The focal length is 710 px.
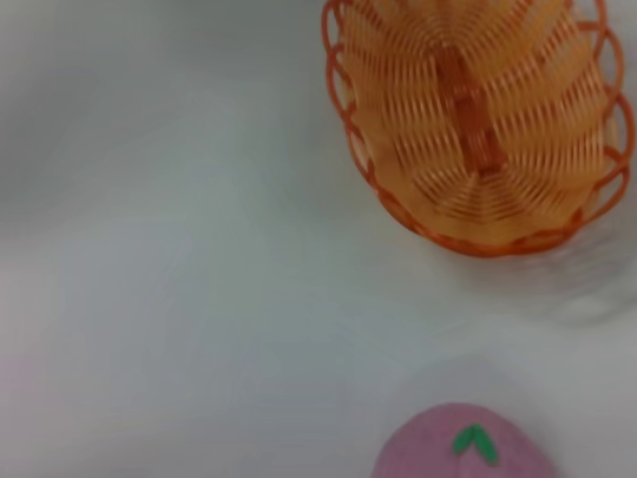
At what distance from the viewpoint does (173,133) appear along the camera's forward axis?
1.188 feet

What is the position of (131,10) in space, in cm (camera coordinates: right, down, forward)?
(-10.3, -12.6, 39.8)

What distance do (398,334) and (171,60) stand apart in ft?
0.625

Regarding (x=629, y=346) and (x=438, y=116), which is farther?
(x=438, y=116)

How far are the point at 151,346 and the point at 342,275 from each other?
0.296 feet

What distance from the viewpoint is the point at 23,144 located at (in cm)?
37.4

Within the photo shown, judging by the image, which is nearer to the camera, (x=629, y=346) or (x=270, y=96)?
(x=629, y=346)

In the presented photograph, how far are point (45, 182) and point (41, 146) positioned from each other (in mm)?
21

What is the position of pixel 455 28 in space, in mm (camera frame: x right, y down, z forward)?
(67, -102, 345)

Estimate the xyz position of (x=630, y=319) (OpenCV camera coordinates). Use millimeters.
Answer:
(128, 33, 292)

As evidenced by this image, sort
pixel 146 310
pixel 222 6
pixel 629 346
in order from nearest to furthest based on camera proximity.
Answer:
1. pixel 629 346
2. pixel 146 310
3. pixel 222 6

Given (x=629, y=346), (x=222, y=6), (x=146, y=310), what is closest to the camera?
(x=629, y=346)

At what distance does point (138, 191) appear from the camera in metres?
0.353

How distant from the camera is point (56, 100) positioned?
1.253 feet

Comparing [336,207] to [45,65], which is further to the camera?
[45,65]

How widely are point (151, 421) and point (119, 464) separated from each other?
20 millimetres

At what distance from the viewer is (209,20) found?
0.386 metres

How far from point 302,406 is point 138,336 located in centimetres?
8.2

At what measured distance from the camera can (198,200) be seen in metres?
0.346

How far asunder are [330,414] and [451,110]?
0.489 ft

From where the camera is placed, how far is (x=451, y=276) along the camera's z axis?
311mm

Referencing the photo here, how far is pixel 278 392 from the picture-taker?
30.4cm

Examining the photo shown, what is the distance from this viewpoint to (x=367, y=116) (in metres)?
0.319
